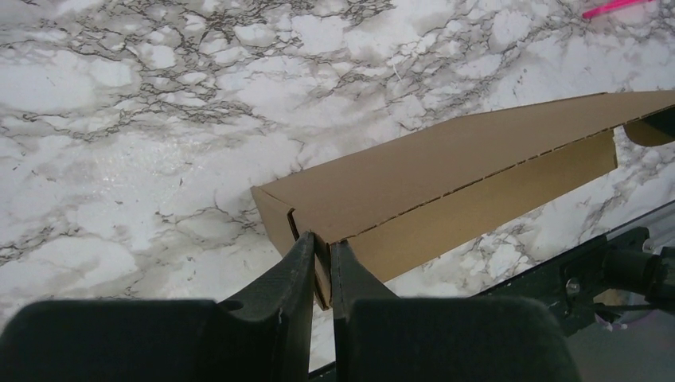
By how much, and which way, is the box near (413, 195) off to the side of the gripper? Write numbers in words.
right by four centimetres
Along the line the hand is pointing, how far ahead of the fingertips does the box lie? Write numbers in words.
two centimetres
